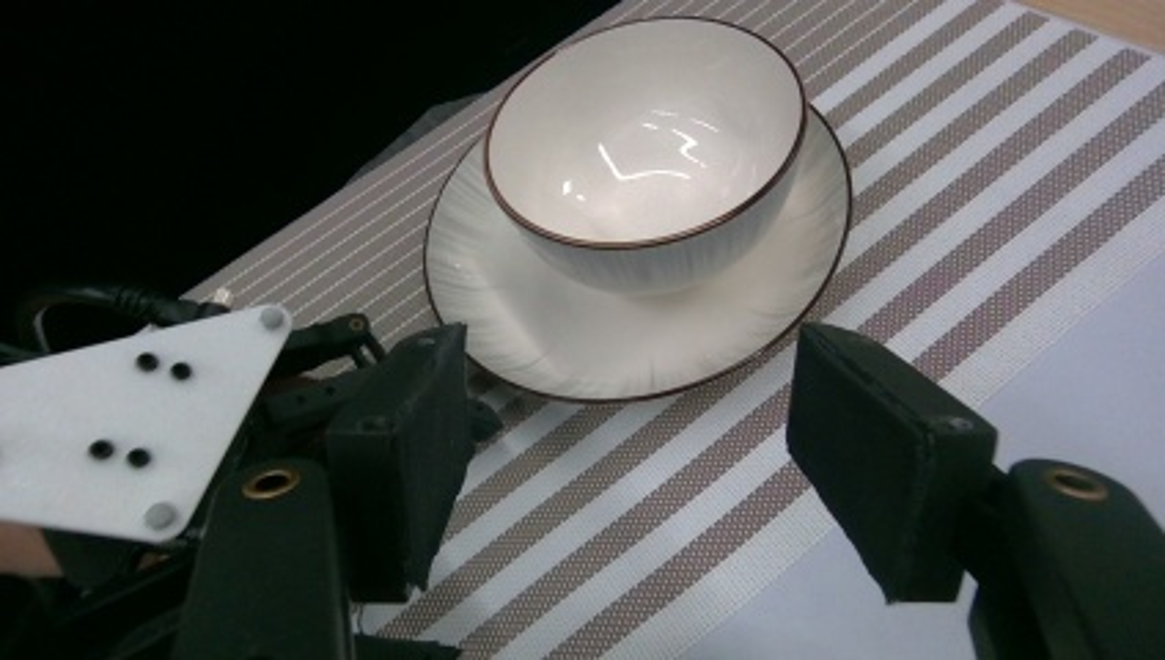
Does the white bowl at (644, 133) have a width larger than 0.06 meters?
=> yes
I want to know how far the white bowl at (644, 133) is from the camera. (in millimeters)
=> Its depth is about 250 millimeters.
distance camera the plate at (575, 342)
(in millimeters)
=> It's about 254 millimeters away.
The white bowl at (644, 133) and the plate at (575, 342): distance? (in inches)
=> That's roughly 3.6 inches.
